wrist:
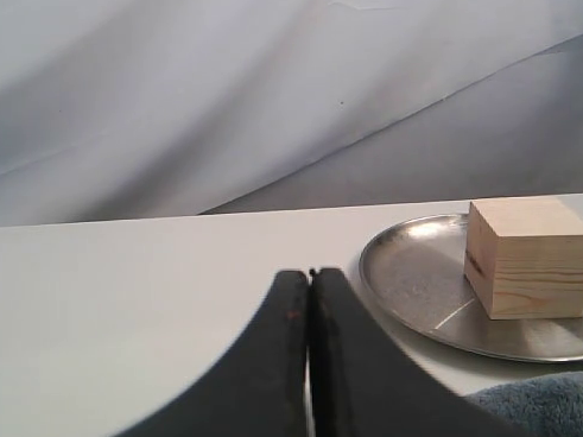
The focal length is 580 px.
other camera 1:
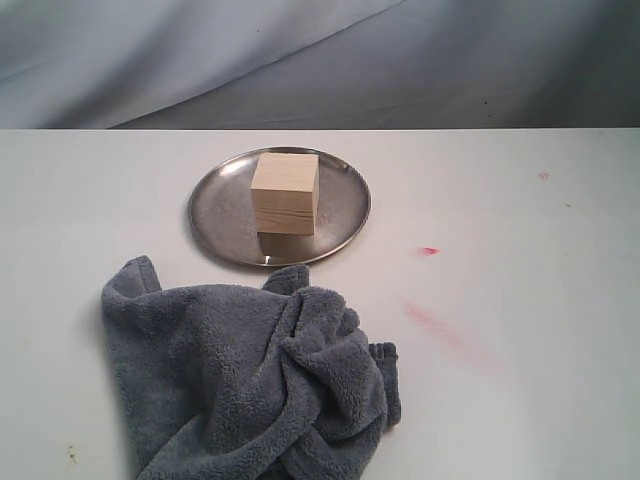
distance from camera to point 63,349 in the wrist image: 39.7 centimeters
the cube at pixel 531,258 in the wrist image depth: 37.1 centimeters
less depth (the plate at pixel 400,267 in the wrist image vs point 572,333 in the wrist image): point 572,333 in the wrist image
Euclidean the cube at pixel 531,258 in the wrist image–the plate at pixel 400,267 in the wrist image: 11.5 centimeters
